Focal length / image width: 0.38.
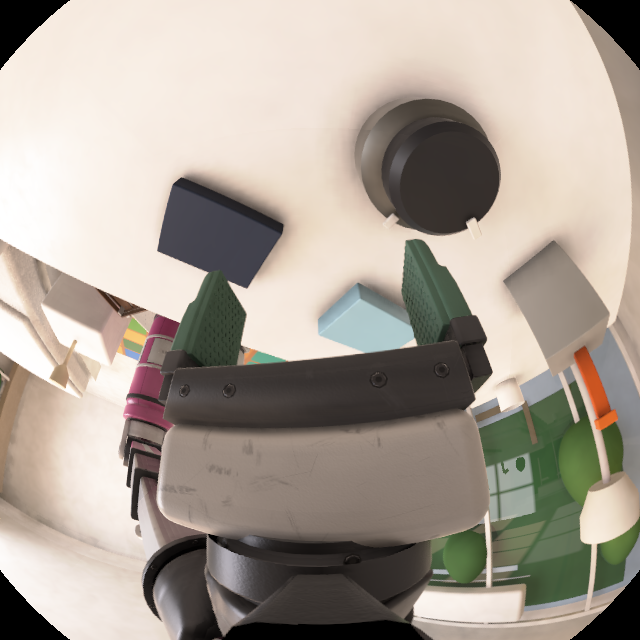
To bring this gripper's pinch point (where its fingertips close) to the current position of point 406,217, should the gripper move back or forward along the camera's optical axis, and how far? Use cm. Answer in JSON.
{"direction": "forward", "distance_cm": 2.8}

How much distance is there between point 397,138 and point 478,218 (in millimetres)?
86

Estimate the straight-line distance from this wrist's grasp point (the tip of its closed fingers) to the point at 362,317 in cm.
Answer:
19.1

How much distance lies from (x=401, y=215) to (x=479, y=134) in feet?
0.280

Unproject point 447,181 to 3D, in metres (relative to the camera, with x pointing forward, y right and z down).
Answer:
(0.131, 0.086, -0.093)

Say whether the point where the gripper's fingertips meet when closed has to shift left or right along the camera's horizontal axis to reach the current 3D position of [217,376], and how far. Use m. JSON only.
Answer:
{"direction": "left", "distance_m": 0.030}

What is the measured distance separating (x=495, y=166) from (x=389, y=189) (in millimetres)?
82

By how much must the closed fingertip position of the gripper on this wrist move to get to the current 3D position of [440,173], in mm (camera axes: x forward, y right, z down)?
(-3, 81, -74)

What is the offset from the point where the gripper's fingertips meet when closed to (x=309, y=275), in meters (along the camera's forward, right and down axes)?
(0.164, -0.010, -0.032)

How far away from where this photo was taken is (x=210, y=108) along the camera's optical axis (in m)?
0.136

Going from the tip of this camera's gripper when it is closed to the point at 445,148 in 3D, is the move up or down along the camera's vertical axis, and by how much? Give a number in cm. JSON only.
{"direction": "up", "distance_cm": 8.6}

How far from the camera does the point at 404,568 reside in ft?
0.103

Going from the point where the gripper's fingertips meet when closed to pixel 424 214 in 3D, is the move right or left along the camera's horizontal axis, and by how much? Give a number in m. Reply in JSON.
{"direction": "right", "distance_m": 0.077}

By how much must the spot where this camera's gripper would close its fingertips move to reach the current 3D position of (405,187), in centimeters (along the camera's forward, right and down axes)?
(0.8, 5.8, -6.5)

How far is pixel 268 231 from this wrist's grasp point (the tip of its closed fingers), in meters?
0.121

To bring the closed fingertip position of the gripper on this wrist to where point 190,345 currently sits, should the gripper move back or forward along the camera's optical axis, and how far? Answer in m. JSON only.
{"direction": "back", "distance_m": 0.038}

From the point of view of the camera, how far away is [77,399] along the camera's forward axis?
2.970 metres

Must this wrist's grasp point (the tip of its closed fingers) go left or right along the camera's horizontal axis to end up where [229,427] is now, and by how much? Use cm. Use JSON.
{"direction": "left", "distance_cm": 2.4}

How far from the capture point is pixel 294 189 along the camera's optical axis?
0.207 meters

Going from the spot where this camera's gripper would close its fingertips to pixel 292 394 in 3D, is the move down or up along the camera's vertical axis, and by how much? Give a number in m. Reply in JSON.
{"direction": "down", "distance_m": 0.042}
